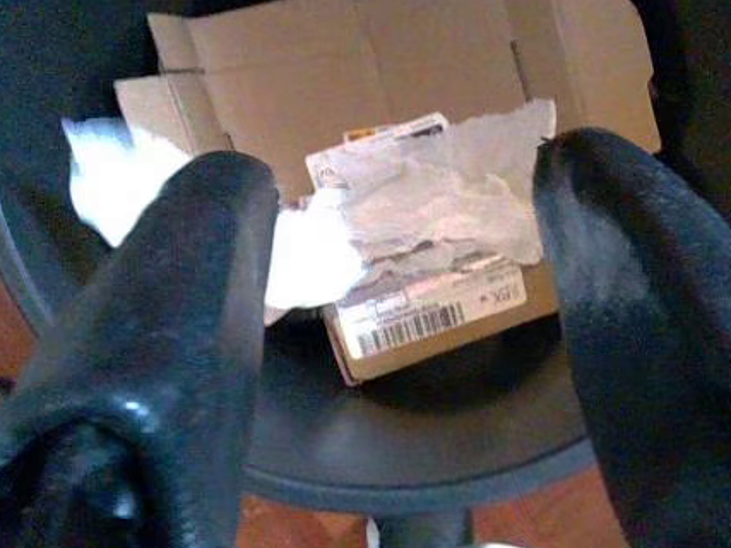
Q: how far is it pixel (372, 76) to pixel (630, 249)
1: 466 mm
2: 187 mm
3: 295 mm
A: 3
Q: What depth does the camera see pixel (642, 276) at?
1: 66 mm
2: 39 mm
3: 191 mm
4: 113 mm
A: 1
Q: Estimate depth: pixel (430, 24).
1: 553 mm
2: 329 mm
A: 2
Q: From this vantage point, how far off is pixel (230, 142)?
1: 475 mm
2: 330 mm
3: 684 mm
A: 2
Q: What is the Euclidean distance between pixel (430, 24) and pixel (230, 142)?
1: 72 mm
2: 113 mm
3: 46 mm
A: 2
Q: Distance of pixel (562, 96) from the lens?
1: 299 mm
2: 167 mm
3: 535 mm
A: 1
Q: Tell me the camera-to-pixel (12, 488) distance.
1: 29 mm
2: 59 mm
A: 2
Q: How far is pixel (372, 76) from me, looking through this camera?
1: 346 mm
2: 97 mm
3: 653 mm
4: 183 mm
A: 1
